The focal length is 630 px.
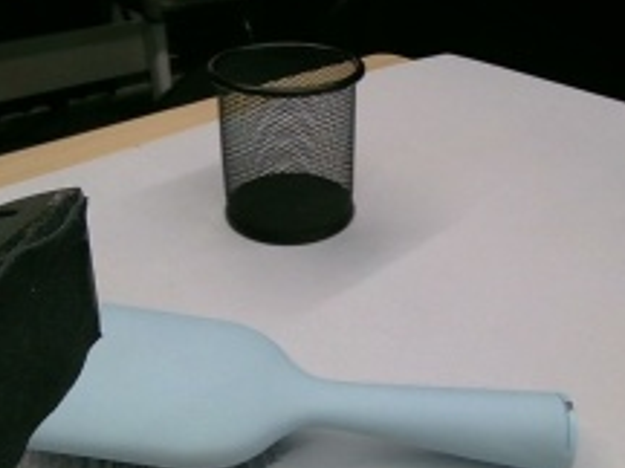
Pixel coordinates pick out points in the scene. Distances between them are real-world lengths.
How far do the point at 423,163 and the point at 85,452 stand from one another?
1.054ft

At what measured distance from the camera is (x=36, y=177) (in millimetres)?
498

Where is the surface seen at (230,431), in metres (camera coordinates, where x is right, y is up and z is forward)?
(-0.027, -0.067, 0.218)

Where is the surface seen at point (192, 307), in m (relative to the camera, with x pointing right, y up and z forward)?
(-0.061, -0.038, 0.332)

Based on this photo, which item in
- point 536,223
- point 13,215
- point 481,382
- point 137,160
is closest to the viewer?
point 13,215

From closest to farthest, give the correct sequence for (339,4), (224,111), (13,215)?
(13,215), (224,111), (339,4)

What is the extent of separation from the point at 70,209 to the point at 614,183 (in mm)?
439

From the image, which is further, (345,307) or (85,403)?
(345,307)

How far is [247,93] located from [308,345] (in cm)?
13.3

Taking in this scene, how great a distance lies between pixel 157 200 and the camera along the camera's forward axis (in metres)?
0.426

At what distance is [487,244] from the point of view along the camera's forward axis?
380 millimetres

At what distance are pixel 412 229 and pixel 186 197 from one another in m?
0.154

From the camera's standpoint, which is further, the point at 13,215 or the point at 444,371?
the point at 444,371

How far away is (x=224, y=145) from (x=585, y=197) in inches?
9.89

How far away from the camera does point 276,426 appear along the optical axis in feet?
0.738

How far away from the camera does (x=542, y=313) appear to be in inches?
12.76

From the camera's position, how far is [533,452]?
227 mm

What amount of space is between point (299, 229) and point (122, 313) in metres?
0.137

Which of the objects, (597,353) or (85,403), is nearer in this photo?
(85,403)

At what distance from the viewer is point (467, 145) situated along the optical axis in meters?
0.498

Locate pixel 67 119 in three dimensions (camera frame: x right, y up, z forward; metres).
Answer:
(-0.821, 0.388, 2.170)

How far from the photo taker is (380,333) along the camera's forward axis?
0.313 metres

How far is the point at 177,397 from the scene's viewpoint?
22.9 cm
